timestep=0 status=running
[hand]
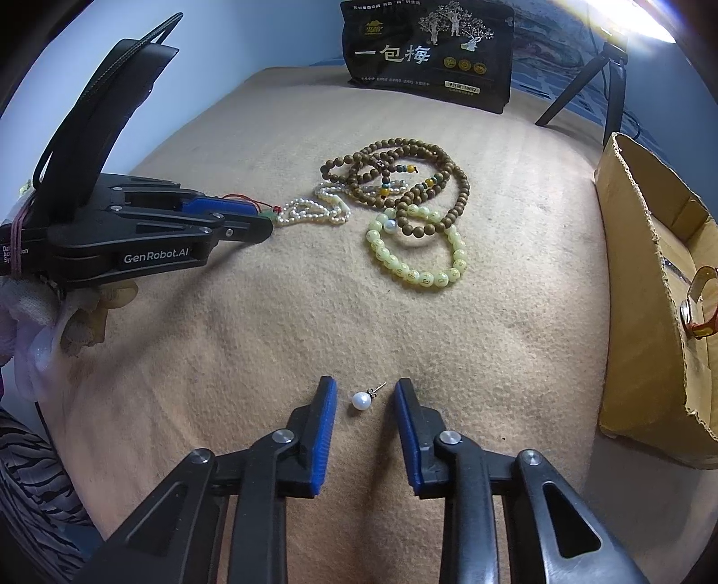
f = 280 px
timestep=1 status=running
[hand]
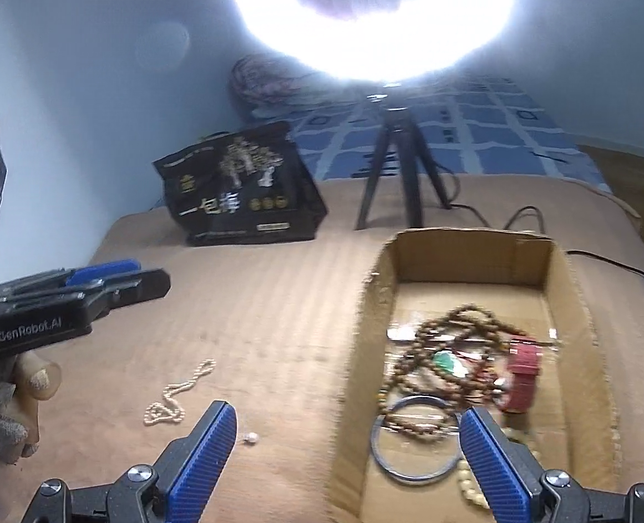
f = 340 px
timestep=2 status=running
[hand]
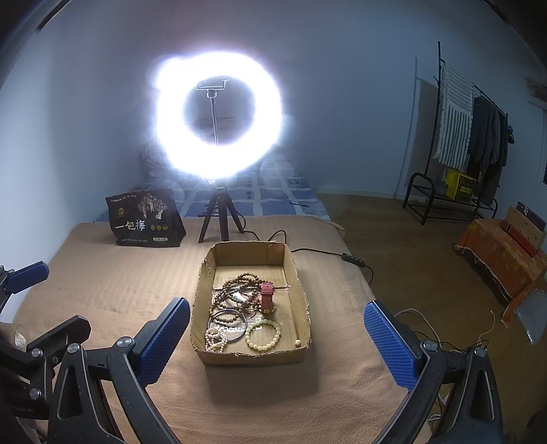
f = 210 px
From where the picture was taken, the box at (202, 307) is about 0.334m away.
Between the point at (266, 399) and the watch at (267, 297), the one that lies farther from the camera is the watch at (267, 297).
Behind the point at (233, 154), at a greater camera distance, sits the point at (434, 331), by 0.218m.
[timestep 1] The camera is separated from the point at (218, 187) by 0.473m.
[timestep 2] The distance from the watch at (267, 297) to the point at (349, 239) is 1.020m.
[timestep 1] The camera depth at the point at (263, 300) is 0.389m.
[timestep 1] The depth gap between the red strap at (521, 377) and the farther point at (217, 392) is 0.119m.
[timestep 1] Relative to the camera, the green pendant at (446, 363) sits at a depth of 0.261m.
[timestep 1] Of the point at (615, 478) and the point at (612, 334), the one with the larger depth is the point at (612, 334).
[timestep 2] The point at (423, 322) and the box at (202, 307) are 0.878m apart.
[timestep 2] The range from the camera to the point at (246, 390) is 0.248m.
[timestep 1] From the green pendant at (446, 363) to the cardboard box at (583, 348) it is 0.116m.
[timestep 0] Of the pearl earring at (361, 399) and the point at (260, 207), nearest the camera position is the pearl earring at (361, 399).
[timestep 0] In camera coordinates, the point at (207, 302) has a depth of 0.159m.
